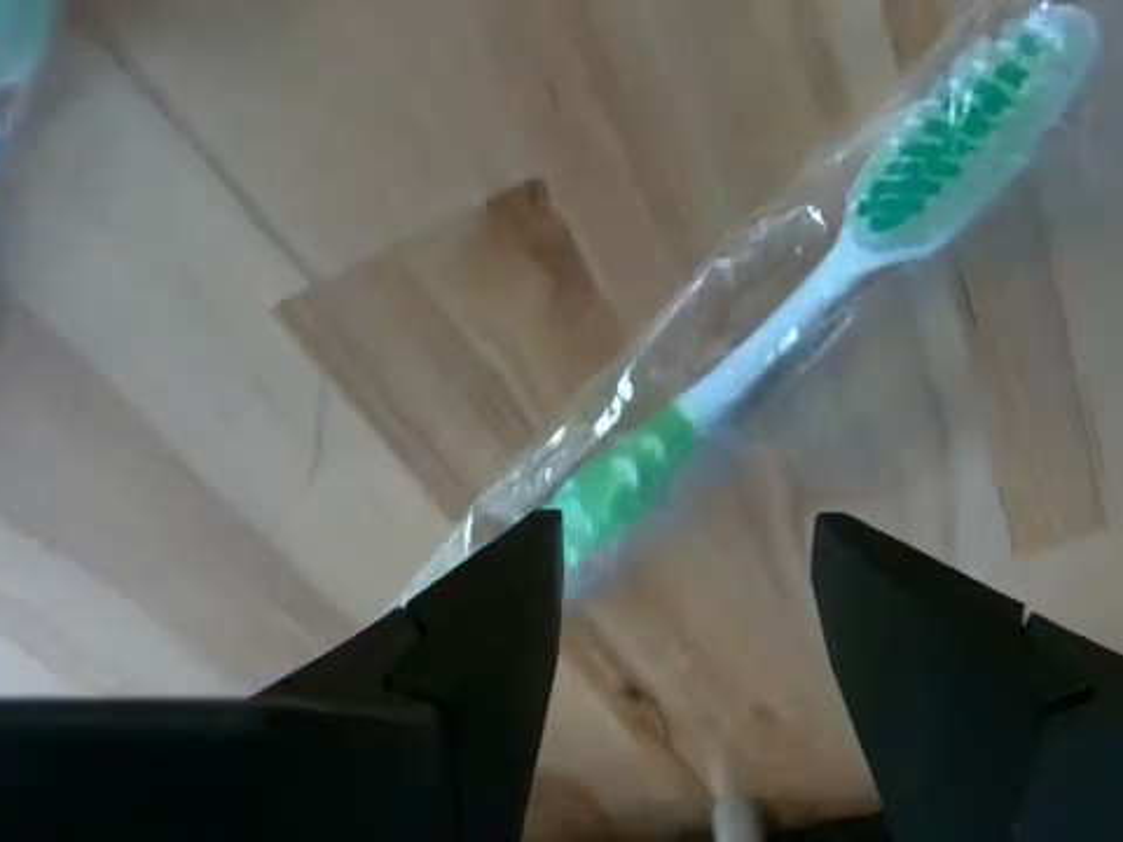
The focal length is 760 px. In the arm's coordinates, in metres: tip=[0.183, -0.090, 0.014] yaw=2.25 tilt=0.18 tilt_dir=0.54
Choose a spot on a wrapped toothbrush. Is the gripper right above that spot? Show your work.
Wrapped toothbrush: pixel (805, 307)
Where the gripper would land: (687, 489)
Error right in the picture ≈ 0.015 m
Error up in the picture ≈ 0.033 m
Picture right, in the arm's axes = (cos(yaw), sin(yaw)) = (cos(2.25), sin(2.25)) = (-0.628, 0.778)
Picture up, in the arm's axes = (-sin(yaw), cos(yaw)) = (-0.778, -0.628)
Move = error right × picture right + error up × picture up = 0.015 × (-0.628, 0.778) + 0.033 × (-0.778, -0.628) = (-0.035, -0.009) m
Goal = tip + move = (0.183, -0.090) + (-0.035, -0.009) = (0.148, -0.099) m
Distance to move = √((-0.035)² + (-0.009)²) = 0.036 m
Lined up (within 0.02 m)? 0.036 ≥ 0.02, so no
